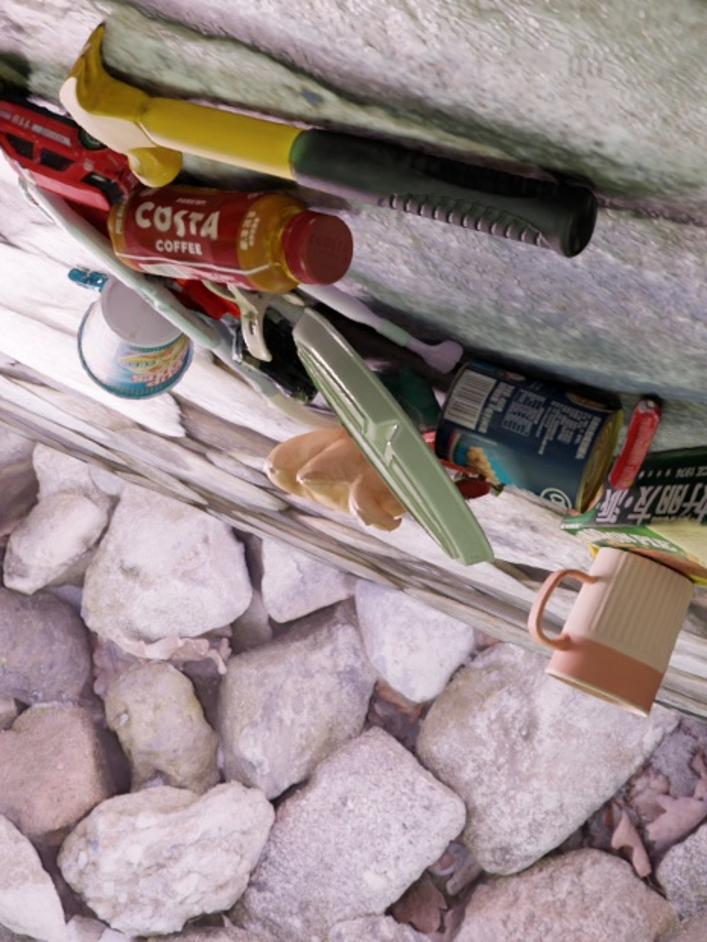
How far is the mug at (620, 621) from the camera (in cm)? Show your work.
Endpoints: (536, 594), (674, 649)
Actual size ≈ 11.2 cm
Size in pixels = √((674 − 536)² + (649 − 594)²) = 149 px
Focal length ≈ 1400 px
Distance = focal length × actual size / size in pixels = 1400 × 11.2 / 149 = 105.2 cm
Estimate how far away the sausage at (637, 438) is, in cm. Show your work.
Endpoints: (652, 397), (618, 490)
Actual size ≈ 6.7 cm
Size in pixels = √((652 − 618)² + (490 − 397)²) = 99 px
Distance = focal length × actual size / size in pixels = 1400 × 6.7 / 99 = 94.7 cm
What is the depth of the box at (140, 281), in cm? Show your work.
Endpoints: (20, 185), (234, 354)
Actual size ≈ 18.9 cm
Size in pixels = √((234 − 20)² + (354 − 185)²) = 273 px
Distance = focal length × actual size / size in pixels = 1400 × 18.9 / 273 = 96.9 cm
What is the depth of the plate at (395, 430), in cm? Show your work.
Endpoints: (298, 318), (485, 563)
Actual size ≈ 22.5 cm
Size in pixels = √((485 − 298)² + (563 − 318)²) = 308 px
Distance = focal length × actual size / size in pixels = 1400 × 22.5 / 308 = 102.3 cm
